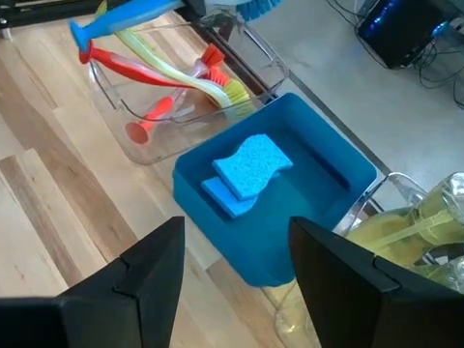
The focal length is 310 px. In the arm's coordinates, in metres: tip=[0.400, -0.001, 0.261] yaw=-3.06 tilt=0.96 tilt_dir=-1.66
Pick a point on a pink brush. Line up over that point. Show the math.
Pink brush: at (139, 68)
Spot straight below the gripper: (163, 327)
Offset right in the picture ~ -0.063 m
Offset up in the picture ~ 0.268 m
Picture right, in the arm's axes = (cos(yaw), sin(yaw)) = (cos(-3.06), sin(-3.06)) = (-0.997, -0.082)
Picture up, in the arm's axes = (-sin(yaw), cos(yaw)) = (0.082, -0.997)
Move = offset right * picture right + offset up * picture up = -0.063 * (-0.997, -0.082) + 0.268 * (0.082, -0.997) = (0.085, -0.262) m
Target = tip + move = (0.400, -0.001) + (0.085, -0.262) = (0.485, -0.263) m
Distance to move = sqrt(0.085**2 + (-0.262)**2) = 0.275 m
Lined up before moving (within 0.02 m)? 0.275 >= 0.02, so no
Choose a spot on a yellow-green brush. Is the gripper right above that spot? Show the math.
Yellow-green brush: at (188, 81)
Spot straight below the gripper: (163, 327)
Offset right in the picture ~ 0.000 m
Offset up in the picture ~ 0.297 m
Picture right, in the arm's axes = (cos(yaw), sin(yaw)) = (cos(-3.06), sin(-3.06)) = (-0.997, -0.082)
Picture up, in the arm's axes = (-sin(yaw), cos(yaw)) = (0.082, -0.997)
Move = offset right * picture right + offset up * picture up = 0.000 * (-0.997, -0.082) + 0.297 * (0.082, -0.997) = (0.024, -0.296) m
Target = tip + move = (0.400, -0.001) + (0.024, -0.296) = (0.424, -0.297) m
Distance to move = sqrt(0.024**2 + (-0.296)**2) = 0.297 m
Lined up (within 0.02 m)? 0.297 >= 0.02, so no
